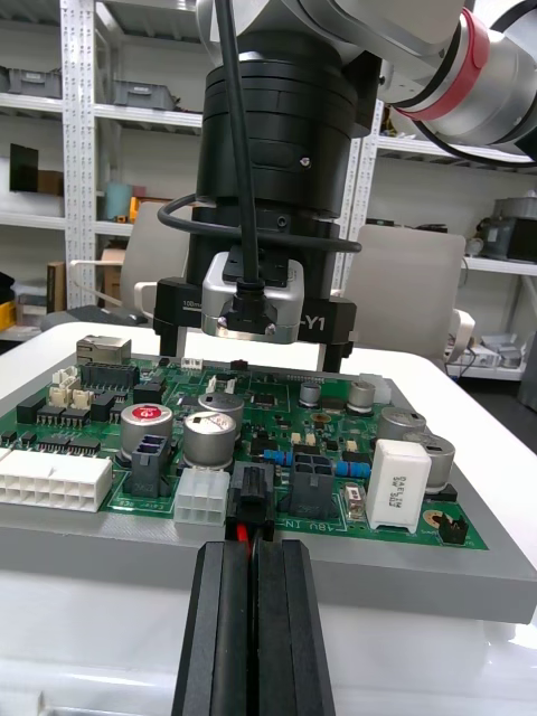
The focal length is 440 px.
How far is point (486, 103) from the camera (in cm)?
28.2
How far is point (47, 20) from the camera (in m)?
2.361
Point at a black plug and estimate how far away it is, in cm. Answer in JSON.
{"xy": [252, 499], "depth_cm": 12.3}
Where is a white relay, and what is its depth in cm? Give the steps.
Pixel: (397, 482)
Opposite edges: (389, 527), (406, 441)
Apparent span = √((406 − 389)² + (527 − 441)²) = 88 px
Real span ≈ 2.6 cm
Depth = focal length × real span / apparent span = 440 × 2.6 / 88 = 13.0 cm
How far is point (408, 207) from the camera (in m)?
2.841
